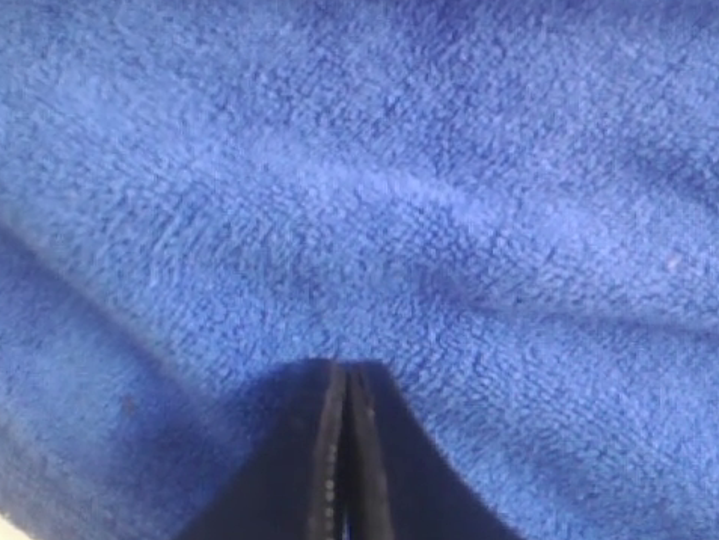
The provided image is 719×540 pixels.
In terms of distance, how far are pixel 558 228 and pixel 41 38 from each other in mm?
79

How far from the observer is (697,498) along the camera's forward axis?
11.8cm

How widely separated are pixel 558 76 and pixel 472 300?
0.116ft

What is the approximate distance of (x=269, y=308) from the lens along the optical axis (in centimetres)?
10.9

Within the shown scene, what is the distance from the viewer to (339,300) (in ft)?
0.36

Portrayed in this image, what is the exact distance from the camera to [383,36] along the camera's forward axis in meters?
0.10

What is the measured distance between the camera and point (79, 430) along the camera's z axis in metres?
0.12

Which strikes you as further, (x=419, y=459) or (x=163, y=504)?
(x=163, y=504)

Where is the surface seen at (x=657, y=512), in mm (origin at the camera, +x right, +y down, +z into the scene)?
(46, 37, 119)

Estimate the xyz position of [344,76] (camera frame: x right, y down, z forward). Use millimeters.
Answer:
(-2, -28, 106)

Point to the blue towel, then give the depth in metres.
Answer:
(388, 119), 0.108 metres

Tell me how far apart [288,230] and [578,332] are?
0.05m

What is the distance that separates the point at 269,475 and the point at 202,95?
0.177ft

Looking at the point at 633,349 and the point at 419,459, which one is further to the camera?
the point at 633,349

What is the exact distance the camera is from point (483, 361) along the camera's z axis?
113 mm

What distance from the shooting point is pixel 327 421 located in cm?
9.7

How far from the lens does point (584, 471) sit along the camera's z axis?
4.62 inches
